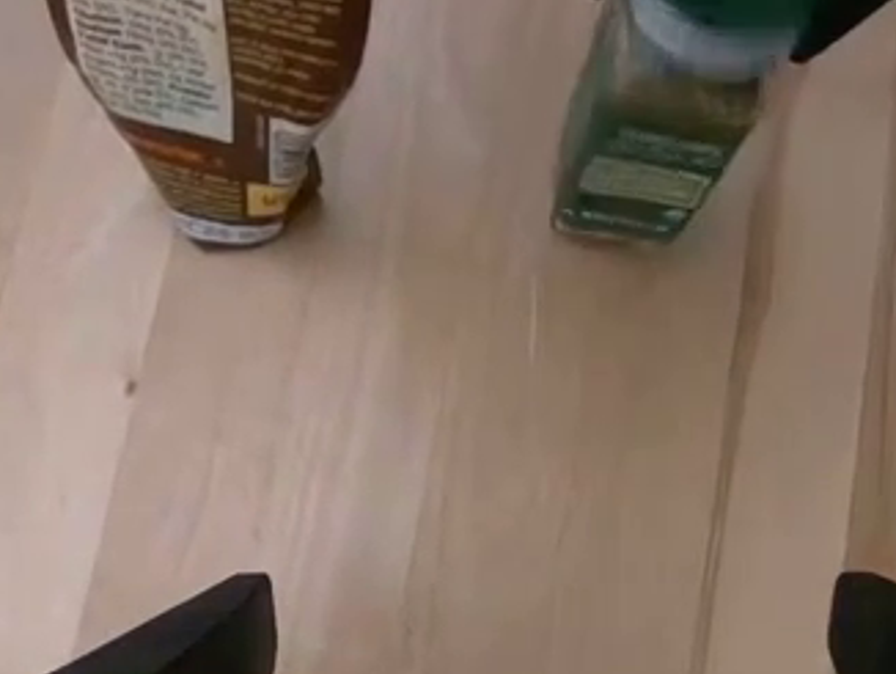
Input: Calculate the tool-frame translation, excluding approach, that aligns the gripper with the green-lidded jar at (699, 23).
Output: Aligning the claw with the green-lidded jar at (699, 23) in the gripper frame takes 4.2 centimetres to the right and 8.2 centimetres up.
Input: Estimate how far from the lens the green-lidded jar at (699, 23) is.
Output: The green-lidded jar at (699, 23) sits about 19.9 centimetres away.
